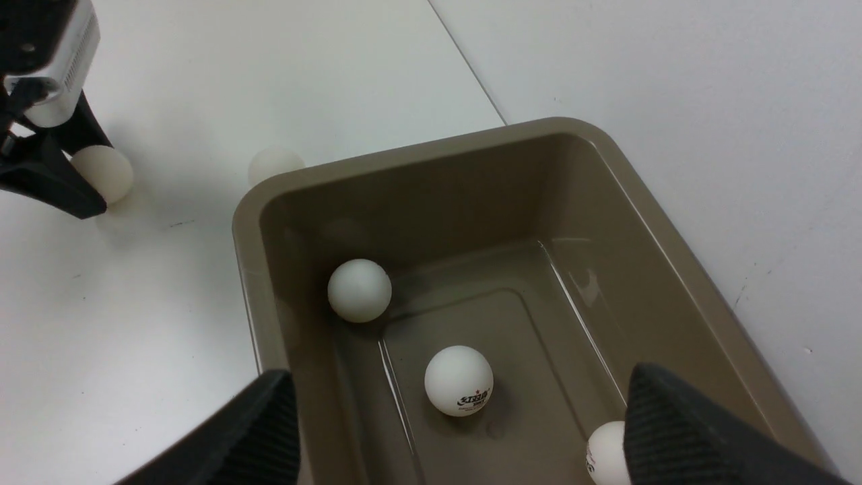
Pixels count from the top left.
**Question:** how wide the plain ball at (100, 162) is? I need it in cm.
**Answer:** 3.9 centimetres.

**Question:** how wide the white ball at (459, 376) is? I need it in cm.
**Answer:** 3.8 centimetres.

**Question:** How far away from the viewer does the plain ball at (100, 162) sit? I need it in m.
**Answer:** 0.400 metres.

